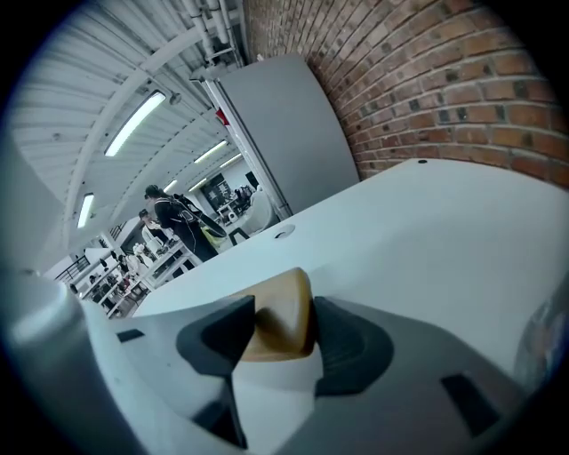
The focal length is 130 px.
<question>how far is it the point at 313,249 to the point at 174,242
Measure in centimetres. Round it. Number only.</question>
<answer>214</answer>
<question>At what distance from the camera does the point at 174,242 appear? Measure in centimetres. Round it. Number only.</question>
<answer>161</answer>
<question>Estimate the depth separation of the point at 218,173 relative to the point at 220,290. Measure in centimetres. Round it. Number only.</question>
<answer>401</answer>
<question>Now find how far the point at 302,194 is from the point at 218,173. Measure in centimetres. Round it. Number only.</question>
<answer>460</answer>
<question>hey which is further back, the point at 313,249 or the point at 190,247</question>
<answer>point at 190,247</answer>
<question>How far from the camera would you say the point at 302,194 is? Measure in centimetres. Round it. Number only.</question>
<answer>76</answer>
